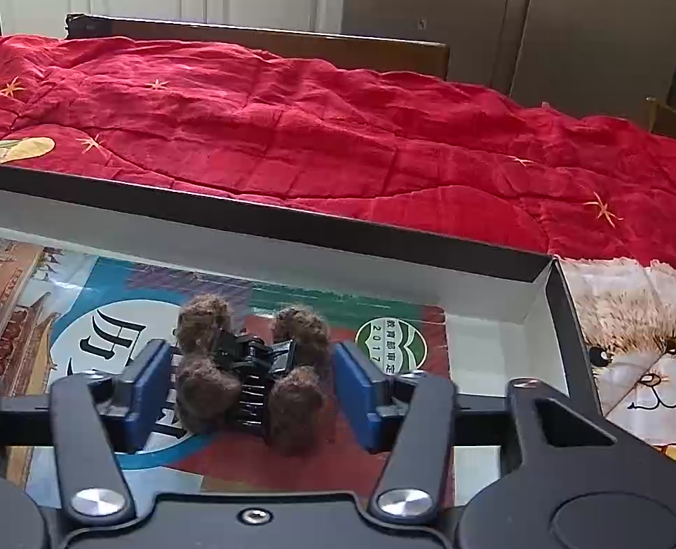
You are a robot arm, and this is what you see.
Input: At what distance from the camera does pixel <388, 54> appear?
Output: Maybe 50.6 centimetres.
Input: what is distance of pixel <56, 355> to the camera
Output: 18.1 centimetres or so.
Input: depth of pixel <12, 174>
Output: 21.6 centimetres, roughly.
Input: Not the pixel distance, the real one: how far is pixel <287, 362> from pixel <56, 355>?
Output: Roughly 9.4 centimetres.
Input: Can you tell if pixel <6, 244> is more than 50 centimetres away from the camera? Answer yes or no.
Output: No.
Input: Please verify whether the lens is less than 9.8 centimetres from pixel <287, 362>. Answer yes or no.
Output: No.
